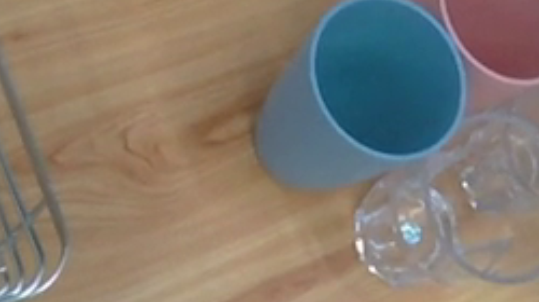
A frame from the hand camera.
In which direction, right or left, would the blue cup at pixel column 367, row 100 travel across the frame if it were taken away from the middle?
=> Right.
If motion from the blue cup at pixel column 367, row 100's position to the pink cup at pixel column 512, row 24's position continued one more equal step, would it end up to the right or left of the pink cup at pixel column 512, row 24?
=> Right.
